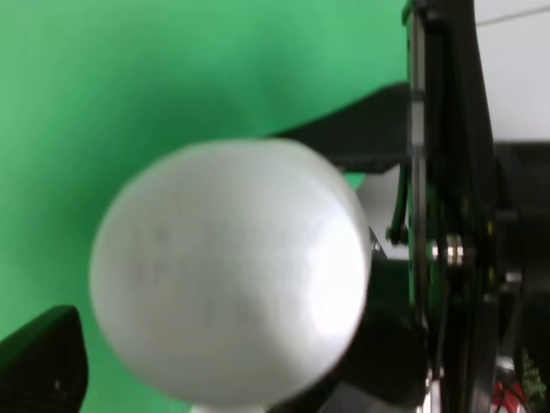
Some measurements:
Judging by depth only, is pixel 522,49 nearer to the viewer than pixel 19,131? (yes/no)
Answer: no
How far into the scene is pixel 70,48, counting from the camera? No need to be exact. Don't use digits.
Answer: twenty-seven centimetres
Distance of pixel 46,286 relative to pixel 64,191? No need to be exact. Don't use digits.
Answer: five centimetres
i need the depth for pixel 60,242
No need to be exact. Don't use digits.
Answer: twenty-eight centimetres
